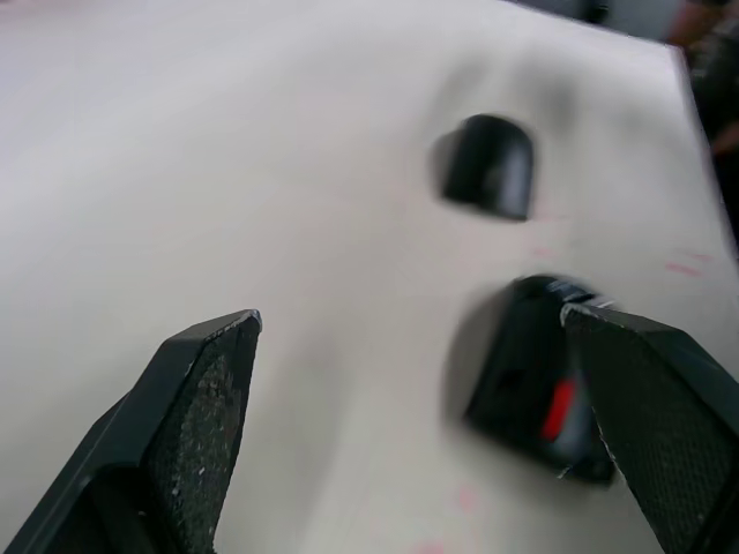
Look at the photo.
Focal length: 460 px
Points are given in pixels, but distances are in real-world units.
How far are the spot at pixel (492, 397) and the spot at pixel (542, 418) from each other?
1.9 centimeters

how far away is the spot at pixel (492, 397) from the camera in this shot
17.3 centimeters

please estimate depth for the spot at pixel (542, 418)
16.3 centimeters

Tell me the distance between the spot at pixel (663, 426) and the spot at pixel (487, 188).
21.7 centimeters

